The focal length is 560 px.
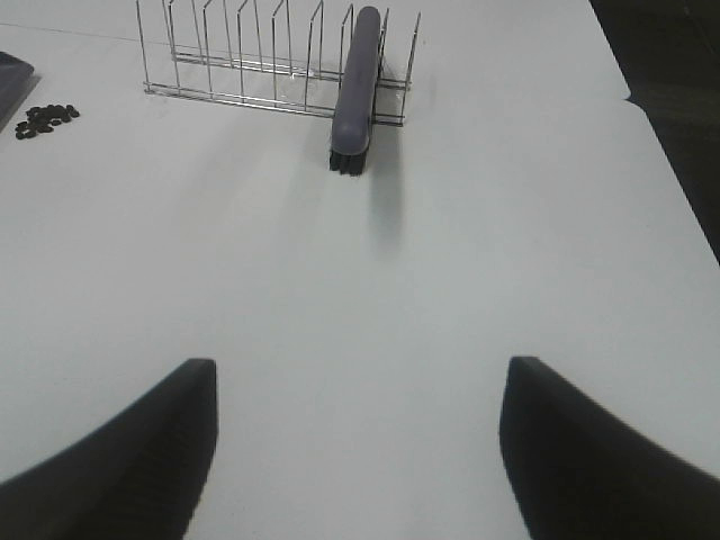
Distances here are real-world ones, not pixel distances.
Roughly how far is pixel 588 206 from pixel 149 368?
0.435 meters

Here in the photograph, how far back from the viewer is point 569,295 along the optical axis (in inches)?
19.09

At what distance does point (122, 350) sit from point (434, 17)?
66.8 centimetres

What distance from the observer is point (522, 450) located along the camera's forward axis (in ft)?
0.357

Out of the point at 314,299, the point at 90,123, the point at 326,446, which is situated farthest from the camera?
the point at 90,123

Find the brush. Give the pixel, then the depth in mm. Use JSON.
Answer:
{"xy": [357, 86], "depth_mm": 476}

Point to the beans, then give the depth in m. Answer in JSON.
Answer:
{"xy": [44, 116], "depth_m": 0.597}

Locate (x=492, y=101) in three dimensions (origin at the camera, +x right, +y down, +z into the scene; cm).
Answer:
(16.2, -18.3, 69.5)

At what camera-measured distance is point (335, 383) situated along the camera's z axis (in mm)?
408

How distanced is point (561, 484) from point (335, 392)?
0.321 metres

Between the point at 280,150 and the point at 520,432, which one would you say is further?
the point at 280,150

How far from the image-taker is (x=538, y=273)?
50.0cm

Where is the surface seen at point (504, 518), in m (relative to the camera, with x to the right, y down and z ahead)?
(0.090, 0.167, 0.354)

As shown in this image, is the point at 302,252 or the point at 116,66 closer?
the point at 302,252

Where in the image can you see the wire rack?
(242, 56)

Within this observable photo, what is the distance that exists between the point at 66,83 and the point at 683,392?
68.2 cm

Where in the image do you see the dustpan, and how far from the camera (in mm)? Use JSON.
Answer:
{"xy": [10, 73], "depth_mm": 632}

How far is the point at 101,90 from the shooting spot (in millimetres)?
642

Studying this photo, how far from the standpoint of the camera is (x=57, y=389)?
387mm

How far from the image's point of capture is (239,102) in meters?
0.649

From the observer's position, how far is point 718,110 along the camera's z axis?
7.786 feet
